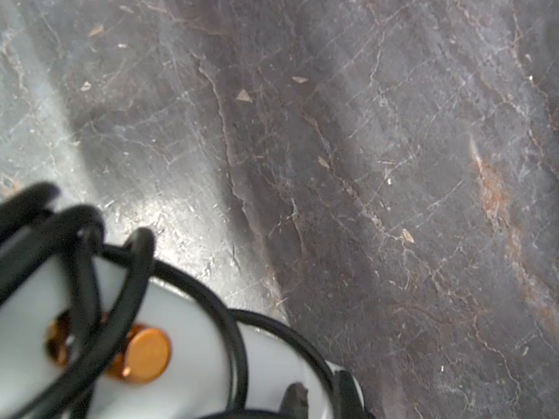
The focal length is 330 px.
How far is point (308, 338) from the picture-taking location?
151 mm

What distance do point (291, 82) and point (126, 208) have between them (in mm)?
88

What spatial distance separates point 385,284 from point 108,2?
0.160m

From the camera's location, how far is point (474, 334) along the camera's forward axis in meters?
0.140

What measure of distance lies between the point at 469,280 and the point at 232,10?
14.6 cm

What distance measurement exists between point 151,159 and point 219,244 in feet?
0.146

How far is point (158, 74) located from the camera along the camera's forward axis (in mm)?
146

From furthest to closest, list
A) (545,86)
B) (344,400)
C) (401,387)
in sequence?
1. (401,387)
2. (545,86)
3. (344,400)

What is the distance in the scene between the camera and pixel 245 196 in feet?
0.482

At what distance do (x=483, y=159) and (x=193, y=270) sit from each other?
0.133 m

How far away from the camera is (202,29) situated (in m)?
0.141

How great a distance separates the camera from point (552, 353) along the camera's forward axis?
136 mm

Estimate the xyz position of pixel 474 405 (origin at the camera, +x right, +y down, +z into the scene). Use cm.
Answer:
(9.2, 8.6, 14.4)

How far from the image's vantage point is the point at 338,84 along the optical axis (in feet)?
0.448

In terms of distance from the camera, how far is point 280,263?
14.8 cm

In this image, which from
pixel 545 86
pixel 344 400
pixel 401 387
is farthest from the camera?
pixel 401 387

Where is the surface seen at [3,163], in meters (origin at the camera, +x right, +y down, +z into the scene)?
(-0.119, -0.018, 0.159)

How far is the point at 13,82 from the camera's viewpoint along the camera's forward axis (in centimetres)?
15.4

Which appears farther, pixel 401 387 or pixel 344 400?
pixel 401 387

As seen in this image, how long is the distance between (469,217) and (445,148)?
30mm

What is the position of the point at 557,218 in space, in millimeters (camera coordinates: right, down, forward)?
(119, 4, 130)

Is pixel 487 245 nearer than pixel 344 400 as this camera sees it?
No
